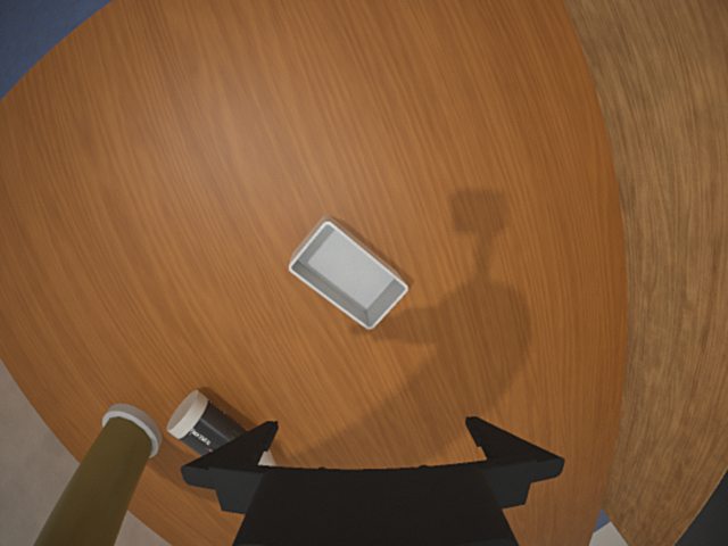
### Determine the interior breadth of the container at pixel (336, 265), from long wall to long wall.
2 in.

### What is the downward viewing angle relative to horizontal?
71°.

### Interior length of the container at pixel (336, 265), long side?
4 in.

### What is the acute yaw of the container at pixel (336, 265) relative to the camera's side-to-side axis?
41°.

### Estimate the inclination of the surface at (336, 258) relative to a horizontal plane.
0°.

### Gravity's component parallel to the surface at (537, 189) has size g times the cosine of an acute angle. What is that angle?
90°.

